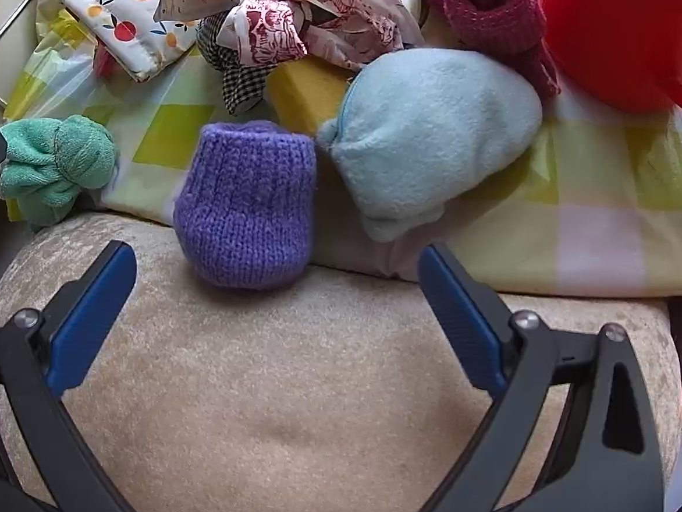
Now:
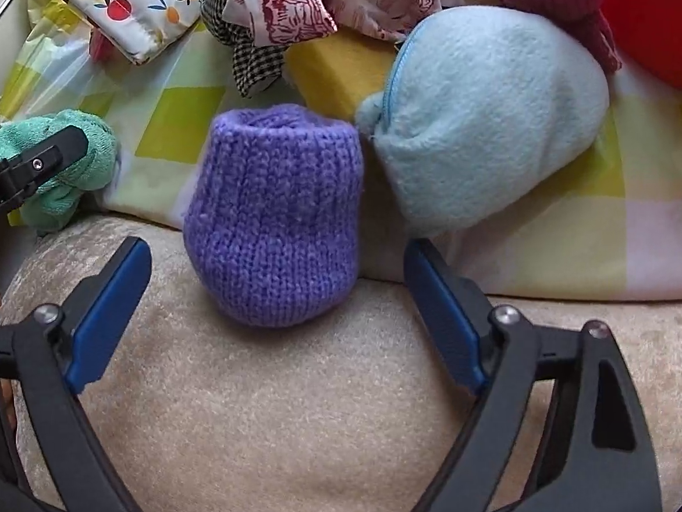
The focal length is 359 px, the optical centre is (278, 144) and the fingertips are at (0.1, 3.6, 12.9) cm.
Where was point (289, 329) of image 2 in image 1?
[250, 294]
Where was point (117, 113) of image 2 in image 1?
[117, 124]
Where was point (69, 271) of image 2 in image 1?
[66, 258]
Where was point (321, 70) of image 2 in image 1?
[293, 94]
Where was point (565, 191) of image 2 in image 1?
[505, 197]
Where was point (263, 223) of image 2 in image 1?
[232, 201]
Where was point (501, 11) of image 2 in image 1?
[439, 50]
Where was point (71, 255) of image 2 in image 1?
[67, 245]
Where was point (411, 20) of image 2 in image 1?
[374, 53]
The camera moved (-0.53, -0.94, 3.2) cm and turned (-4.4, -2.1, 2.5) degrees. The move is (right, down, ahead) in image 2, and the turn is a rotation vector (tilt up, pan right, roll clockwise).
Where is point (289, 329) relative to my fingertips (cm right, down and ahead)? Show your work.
Match in image 1: (250, 294)
Lens distortion: too large to triangulate
Estimated depth ≈ 11.2 cm
Right of the camera ≈ 0.4 cm
Down from the camera ≈ 6.4 cm
From the fingertips = (right, down, depth) − fingertips = (0.4, 6.4, 11.2) − (0.1, 3.6, 12.9) = (0.3, 2.8, -1.7) cm
Would closing now pinch that exact spot? no
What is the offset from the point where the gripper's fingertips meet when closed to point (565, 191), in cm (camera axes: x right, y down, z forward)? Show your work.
Match in image 1: (505, 197)
Lens distortion: too large to triangulate
Estimated depth ≈ 11.5 cm
Right of the camera ≈ 12.2 cm
Down from the camera ≈ 2.0 cm
From the fingertips = (right, down, depth) − fingertips = (12.2, 2.0, 11.5) − (0.1, 3.6, 12.9) = (12.1, -1.6, -1.4) cm
Would closing now pinch that exact spot? no
